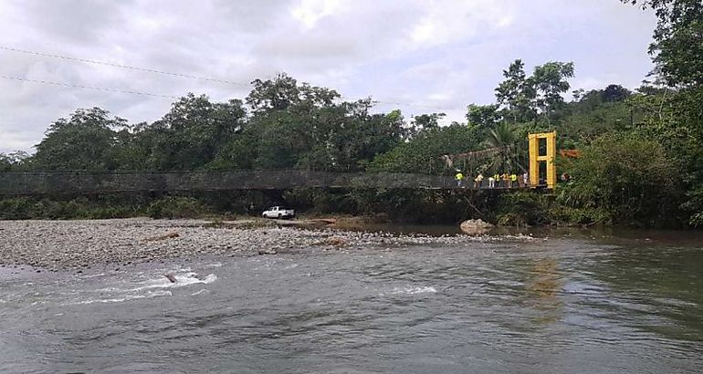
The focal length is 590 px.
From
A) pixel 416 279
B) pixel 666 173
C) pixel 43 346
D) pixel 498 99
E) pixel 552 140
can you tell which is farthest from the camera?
pixel 498 99

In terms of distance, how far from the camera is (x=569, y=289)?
414 inches

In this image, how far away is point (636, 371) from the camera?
6.04 meters

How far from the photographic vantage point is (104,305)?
9.44m

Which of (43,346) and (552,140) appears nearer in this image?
(43,346)

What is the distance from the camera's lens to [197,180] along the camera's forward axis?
3284 cm

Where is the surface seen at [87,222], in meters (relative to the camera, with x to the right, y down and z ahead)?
(-14.71, 1.96, 33.00)

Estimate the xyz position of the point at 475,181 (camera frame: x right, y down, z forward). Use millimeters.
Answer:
(5847, -280, 28031)

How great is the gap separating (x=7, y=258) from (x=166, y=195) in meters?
23.0

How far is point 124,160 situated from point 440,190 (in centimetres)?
2289

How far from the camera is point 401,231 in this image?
2594 centimetres

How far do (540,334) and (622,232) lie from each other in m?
17.0

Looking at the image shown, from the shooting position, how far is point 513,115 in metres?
44.4

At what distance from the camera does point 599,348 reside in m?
6.86

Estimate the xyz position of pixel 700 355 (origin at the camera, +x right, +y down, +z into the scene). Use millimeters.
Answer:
(3825, 1845, 6496)

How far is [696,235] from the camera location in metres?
20.4

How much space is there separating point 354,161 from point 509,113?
47.7ft

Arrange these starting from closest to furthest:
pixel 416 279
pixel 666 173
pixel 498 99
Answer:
pixel 416 279 < pixel 666 173 < pixel 498 99

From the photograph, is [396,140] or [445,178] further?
[396,140]

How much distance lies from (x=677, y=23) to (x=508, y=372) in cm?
1415

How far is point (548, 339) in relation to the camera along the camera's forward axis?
23.6ft

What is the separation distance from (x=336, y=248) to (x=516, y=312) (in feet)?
31.7

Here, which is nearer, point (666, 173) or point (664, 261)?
point (664, 261)
